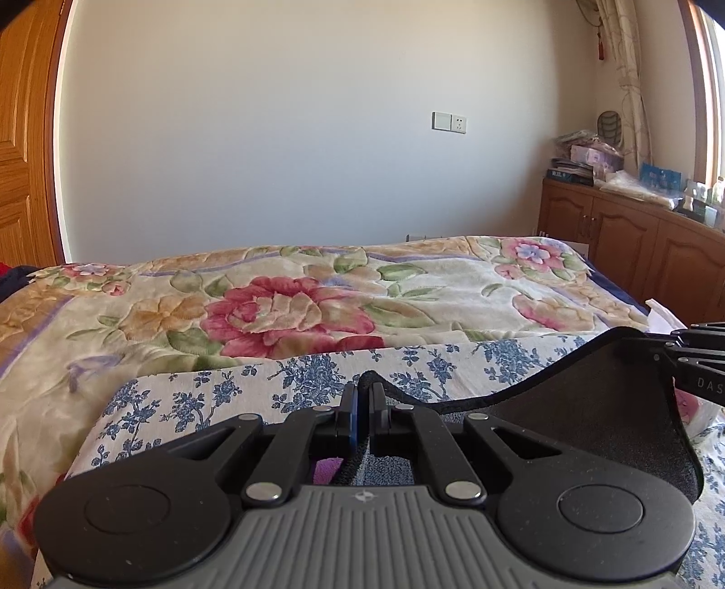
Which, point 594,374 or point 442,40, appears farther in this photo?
point 442,40

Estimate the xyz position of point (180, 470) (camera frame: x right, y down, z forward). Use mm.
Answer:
(-41, 35, 61)

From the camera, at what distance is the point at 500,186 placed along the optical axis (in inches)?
59.48

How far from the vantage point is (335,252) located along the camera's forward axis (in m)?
0.712

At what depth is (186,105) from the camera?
1080mm

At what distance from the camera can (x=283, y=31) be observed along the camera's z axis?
3.351 feet

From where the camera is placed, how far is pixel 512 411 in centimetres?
21.6

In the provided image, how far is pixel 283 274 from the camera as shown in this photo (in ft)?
2.043

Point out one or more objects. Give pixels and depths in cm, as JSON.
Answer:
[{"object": "dark grey towel", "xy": [566, 407], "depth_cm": 19.8}, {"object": "wooden cabinet", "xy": [635, 236], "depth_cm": 100.1}, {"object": "thick floral blanket", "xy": [290, 312], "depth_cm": 50.9}]

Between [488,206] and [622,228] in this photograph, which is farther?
[488,206]

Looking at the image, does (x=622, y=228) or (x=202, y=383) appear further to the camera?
(x=622, y=228)

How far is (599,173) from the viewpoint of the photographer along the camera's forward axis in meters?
1.192

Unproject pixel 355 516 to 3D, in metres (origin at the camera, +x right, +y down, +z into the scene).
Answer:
(-0.002, 0.037, 0.053)

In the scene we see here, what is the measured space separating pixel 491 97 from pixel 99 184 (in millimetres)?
1910

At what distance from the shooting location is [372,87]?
3.981 feet

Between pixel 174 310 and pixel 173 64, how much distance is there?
1274 mm

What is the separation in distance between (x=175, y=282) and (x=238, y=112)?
97.9 cm

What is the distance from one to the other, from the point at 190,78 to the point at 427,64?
104.1 centimetres
